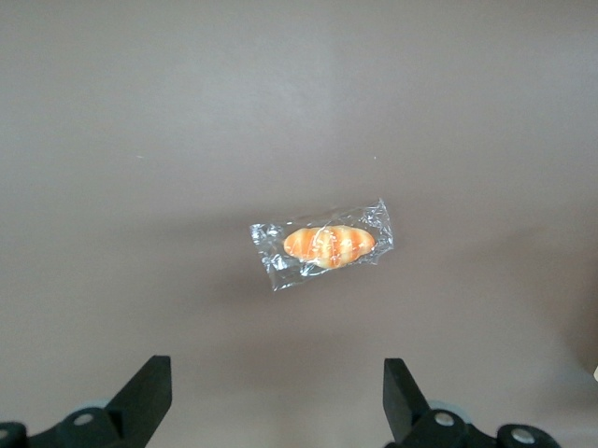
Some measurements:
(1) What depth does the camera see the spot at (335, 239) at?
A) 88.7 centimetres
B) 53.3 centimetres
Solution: B) 53.3 centimetres
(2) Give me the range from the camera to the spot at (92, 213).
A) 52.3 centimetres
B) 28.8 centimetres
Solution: A) 52.3 centimetres
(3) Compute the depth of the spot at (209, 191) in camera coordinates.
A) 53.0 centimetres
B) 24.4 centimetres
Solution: A) 53.0 centimetres
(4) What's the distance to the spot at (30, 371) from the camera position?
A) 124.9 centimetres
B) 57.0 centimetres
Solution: B) 57.0 centimetres
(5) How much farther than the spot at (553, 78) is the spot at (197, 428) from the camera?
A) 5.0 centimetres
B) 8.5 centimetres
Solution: B) 8.5 centimetres
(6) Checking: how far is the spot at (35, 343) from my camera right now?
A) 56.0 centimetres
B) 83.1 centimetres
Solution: A) 56.0 centimetres
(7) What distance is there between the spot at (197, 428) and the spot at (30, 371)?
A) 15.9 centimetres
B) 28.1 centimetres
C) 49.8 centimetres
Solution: B) 28.1 centimetres
